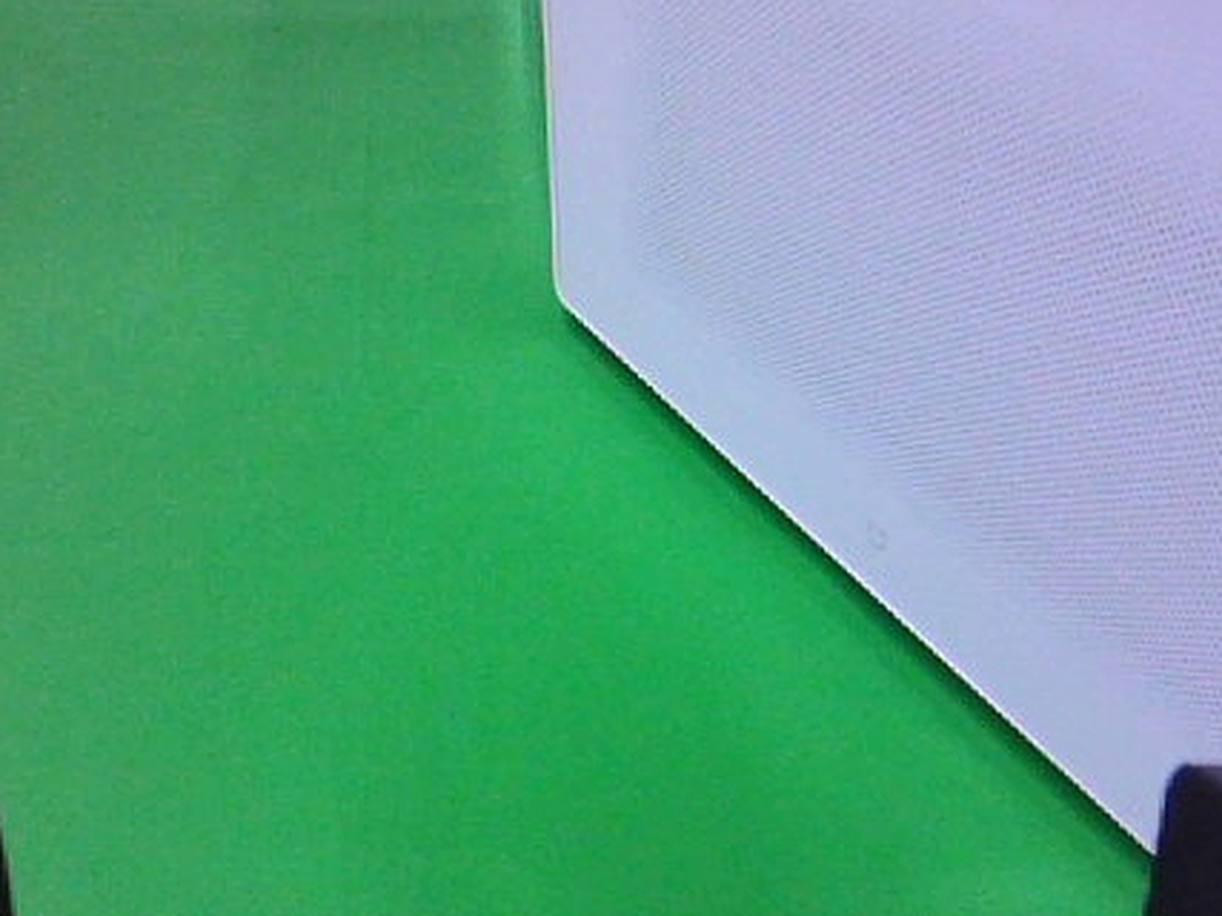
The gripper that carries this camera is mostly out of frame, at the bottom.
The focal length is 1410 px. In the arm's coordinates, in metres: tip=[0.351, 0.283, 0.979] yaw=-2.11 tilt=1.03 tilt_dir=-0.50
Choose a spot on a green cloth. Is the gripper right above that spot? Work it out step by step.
Green cloth: at (253, 456)
Spot straight below the gripper: below the image
Error right in the image ~ -0.127 m
Error up in the image ~ 0.272 m
Image right, in the arm's axes = (cos(yaw), sin(yaw)) = (cos(-2.11), sin(-2.11)) = (-0.513, -0.858)
Image up, in the arm's axes = (-sin(yaw), cos(yaw)) = (0.858, -0.513)
Move = error right * image right + error up * image up = -0.127 * (-0.513, -0.858) + 0.272 * (0.858, -0.513) = (0.299, -0.031) m
New position = tip + move = (0.351, 0.283) + (0.299, -0.031) = (0.650, 0.252) m
Length of the move = sqrt(0.299**2 + (-0.031)**2) = 0.301 m
Lined up (within 0.02 m)? 0.301 >= 0.02, so no
